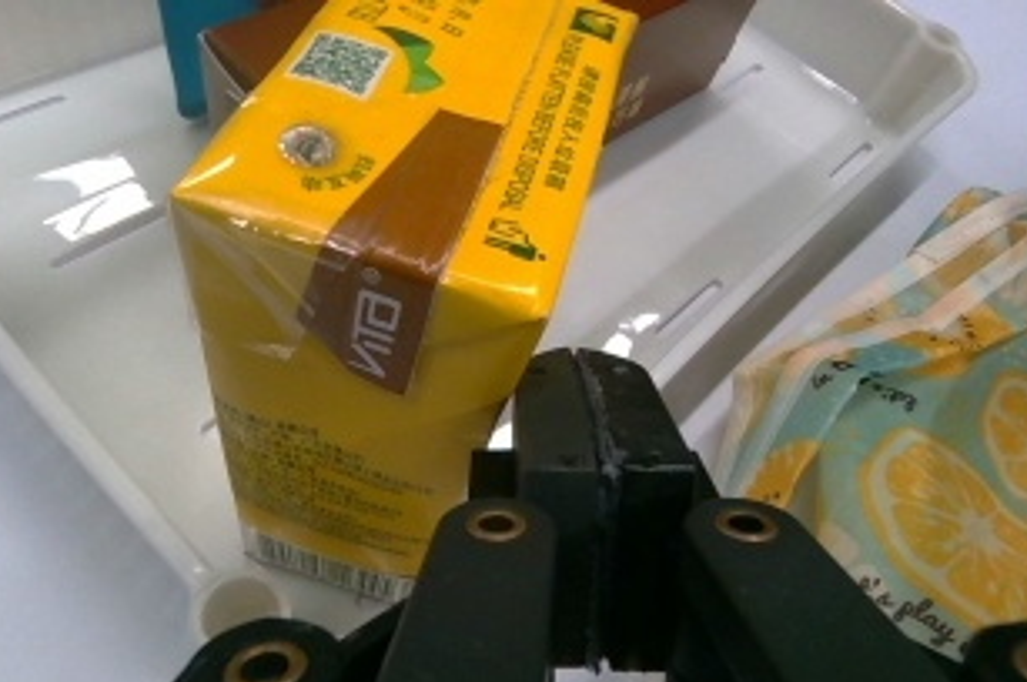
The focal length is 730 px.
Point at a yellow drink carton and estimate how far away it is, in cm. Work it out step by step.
Position in the image: (386, 252)
Edge pixels: (189, 169), (546, 314)
Size in the image = √((546 − 189)² + (314 − 169)²) = 385 px
True size ≈ 4.7 cm
Distance from the camera = focal length × true size / size in the image = 730 × 4.7 / 385 = 8.9 cm
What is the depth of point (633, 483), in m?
0.080
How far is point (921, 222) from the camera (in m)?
0.275
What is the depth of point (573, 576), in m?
0.083
